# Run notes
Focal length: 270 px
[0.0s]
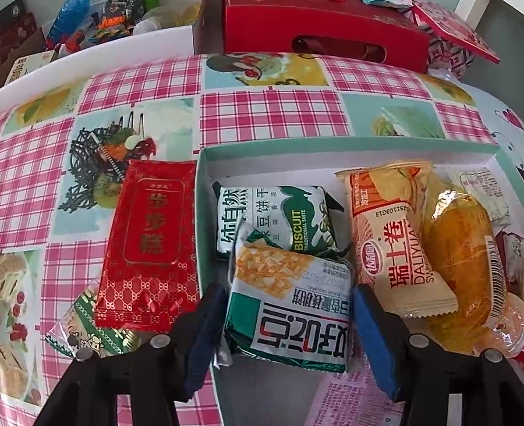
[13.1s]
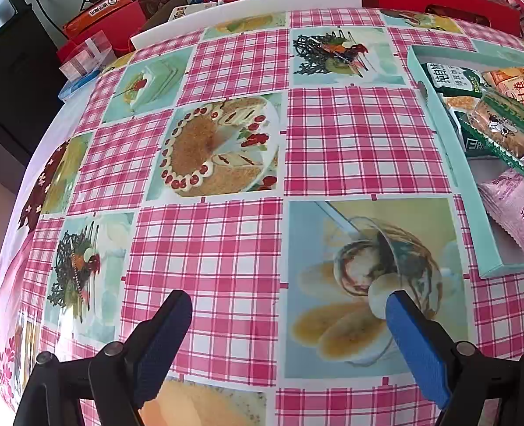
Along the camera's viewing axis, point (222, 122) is 240 mm out.
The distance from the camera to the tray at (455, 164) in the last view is 156 mm.
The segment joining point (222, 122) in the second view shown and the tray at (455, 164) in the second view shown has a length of 202 mm.
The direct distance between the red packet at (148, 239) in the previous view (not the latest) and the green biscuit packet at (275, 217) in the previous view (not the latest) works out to 69 mm.
